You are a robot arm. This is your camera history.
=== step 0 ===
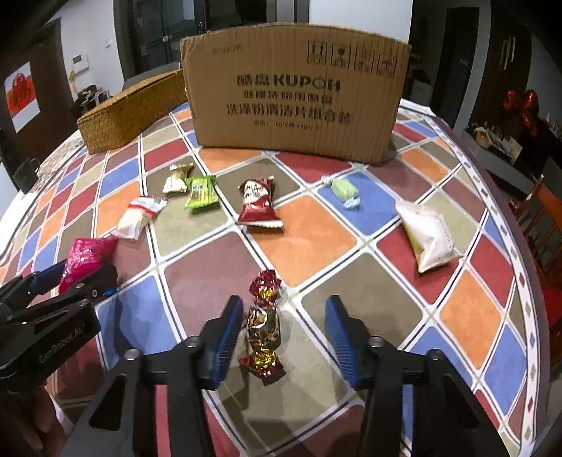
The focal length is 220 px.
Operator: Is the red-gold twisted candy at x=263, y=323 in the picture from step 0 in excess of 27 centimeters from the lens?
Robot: no
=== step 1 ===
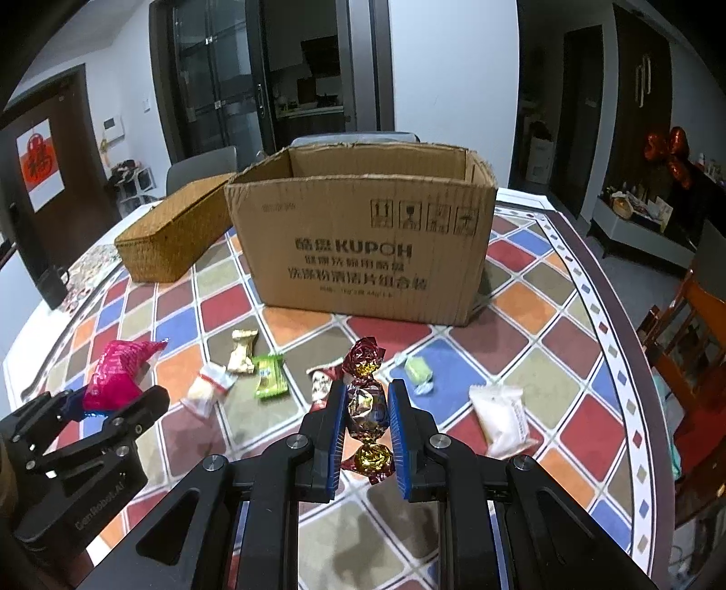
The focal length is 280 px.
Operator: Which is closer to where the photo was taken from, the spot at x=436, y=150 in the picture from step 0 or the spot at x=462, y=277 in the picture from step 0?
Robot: spot at x=462, y=277 in the picture from step 0
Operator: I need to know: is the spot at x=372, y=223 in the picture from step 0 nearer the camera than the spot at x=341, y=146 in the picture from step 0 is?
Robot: yes
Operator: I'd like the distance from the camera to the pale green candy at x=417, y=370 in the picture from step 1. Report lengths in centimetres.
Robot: 23.4
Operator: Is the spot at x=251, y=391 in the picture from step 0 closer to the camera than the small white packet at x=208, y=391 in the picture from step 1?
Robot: yes
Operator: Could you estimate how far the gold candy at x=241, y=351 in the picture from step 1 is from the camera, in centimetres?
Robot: 25.8
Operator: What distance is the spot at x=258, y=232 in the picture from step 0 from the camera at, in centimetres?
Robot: 16.9
